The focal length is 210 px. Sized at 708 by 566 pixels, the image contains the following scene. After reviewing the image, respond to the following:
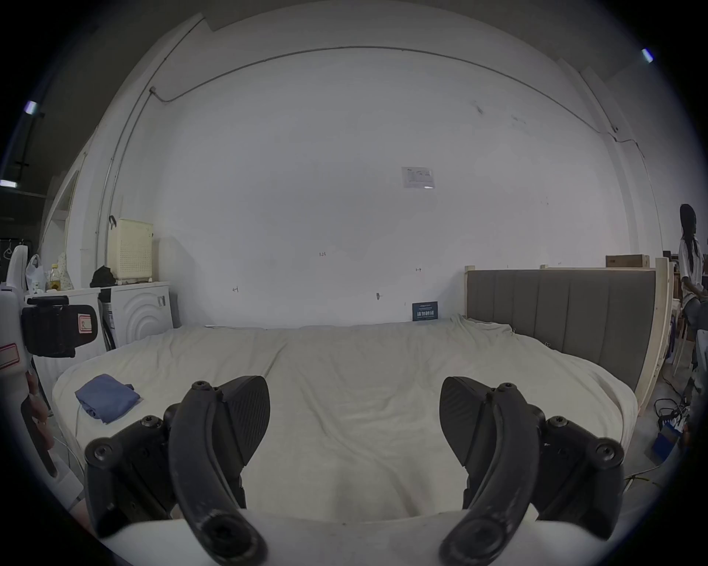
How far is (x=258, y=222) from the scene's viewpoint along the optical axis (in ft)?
4.277

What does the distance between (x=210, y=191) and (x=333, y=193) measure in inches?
39.49

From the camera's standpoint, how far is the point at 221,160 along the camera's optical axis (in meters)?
1.283

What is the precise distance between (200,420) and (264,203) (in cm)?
149.4

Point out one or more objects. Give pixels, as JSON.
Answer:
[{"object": "blue shirt", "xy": [107, 397]}]

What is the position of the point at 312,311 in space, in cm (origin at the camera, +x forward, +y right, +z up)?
(132.0, -26.5, -17.8)

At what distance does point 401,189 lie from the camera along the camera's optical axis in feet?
4.230

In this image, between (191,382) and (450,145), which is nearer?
(191,382)

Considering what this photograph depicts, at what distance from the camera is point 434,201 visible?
1.290 meters

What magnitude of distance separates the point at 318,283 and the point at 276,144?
3.600 ft

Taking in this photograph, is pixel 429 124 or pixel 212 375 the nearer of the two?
pixel 212 375

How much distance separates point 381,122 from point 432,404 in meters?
1.722

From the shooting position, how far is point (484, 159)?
49.88 inches

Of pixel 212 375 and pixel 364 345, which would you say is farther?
pixel 364 345

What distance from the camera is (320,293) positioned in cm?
131.7

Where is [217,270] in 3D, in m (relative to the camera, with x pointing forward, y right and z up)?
(1.318, -0.992, 0.093)

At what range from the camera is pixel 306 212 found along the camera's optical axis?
1.300m

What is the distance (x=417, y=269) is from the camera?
1.310 m
